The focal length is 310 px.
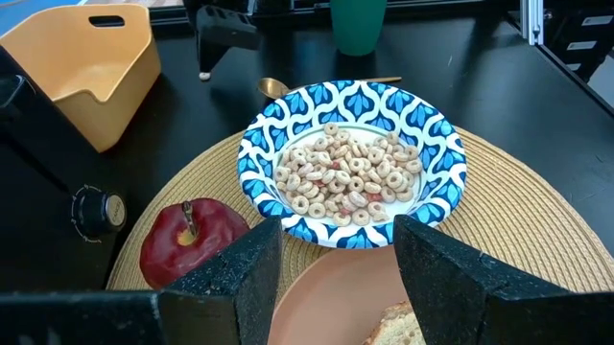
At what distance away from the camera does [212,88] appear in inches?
15.64

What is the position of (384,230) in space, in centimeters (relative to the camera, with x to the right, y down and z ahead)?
(4.9, 3.6, 20.3)

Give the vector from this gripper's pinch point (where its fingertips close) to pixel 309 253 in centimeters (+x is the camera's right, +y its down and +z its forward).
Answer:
(-1.1, 4.2, 13.4)

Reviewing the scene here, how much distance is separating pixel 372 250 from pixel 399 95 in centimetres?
15.2

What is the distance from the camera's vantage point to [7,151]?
16.0 centimetres

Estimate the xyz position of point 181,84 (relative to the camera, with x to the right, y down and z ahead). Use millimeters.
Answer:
(-168, -119, 406)

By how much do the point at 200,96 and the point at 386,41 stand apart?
0.273m

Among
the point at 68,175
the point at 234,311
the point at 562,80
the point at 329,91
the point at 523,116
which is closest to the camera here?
the point at 234,311

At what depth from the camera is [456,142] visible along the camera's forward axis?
0.249 metres

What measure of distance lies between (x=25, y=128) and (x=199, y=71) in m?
0.277

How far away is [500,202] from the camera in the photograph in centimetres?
26.3

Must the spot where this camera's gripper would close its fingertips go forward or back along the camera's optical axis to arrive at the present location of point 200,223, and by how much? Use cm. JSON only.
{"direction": "forward", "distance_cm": 6.4}

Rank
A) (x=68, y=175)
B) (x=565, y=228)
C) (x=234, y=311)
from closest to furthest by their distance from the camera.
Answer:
(x=234, y=311) < (x=68, y=175) < (x=565, y=228)

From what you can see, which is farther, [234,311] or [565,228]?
[565,228]

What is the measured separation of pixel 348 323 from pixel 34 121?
0.229 meters

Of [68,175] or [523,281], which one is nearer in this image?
[523,281]

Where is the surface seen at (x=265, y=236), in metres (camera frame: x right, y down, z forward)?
(-0.012, 0.017, 0.086)

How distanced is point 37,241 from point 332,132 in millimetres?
237

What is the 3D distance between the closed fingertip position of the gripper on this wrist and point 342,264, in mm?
125

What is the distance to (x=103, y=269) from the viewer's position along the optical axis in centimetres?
22.2

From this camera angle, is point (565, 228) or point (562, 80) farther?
point (562, 80)

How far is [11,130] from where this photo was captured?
16.4cm

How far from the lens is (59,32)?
39.4 centimetres

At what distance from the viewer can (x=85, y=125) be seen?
294mm

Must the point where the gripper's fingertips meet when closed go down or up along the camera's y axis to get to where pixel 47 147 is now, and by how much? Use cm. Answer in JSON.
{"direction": "up", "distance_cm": 3.6}

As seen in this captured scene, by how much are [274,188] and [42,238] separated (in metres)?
0.152

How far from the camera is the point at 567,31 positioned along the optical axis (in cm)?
52.0
